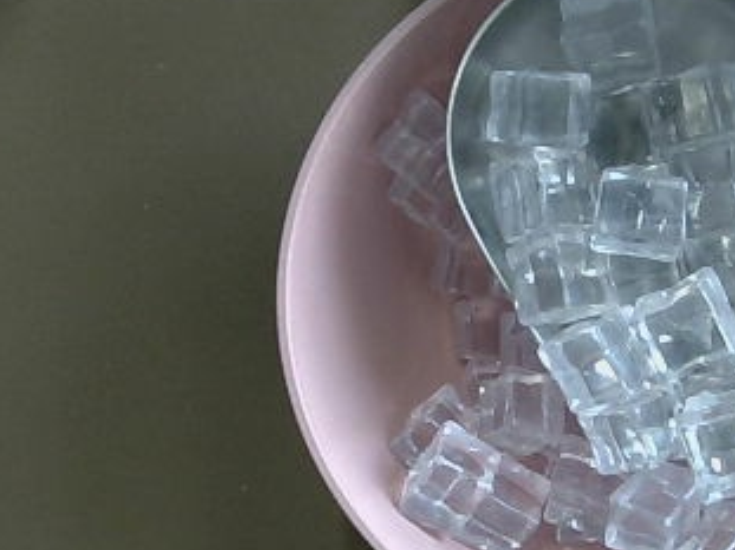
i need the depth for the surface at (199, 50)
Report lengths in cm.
about 41.9 cm
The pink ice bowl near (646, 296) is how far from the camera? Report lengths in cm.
about 29.5 cm
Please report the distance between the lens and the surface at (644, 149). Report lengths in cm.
about 30.2 cm
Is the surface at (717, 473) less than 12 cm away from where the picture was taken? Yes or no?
no
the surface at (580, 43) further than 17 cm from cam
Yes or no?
yes
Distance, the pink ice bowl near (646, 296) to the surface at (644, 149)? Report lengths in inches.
about 1.6 in
